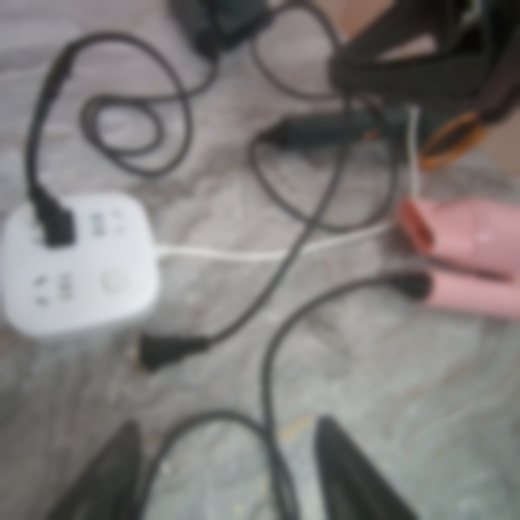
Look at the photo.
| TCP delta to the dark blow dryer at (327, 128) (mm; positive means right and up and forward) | +106, +70, +276 |
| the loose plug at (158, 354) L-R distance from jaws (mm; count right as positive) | -46 |
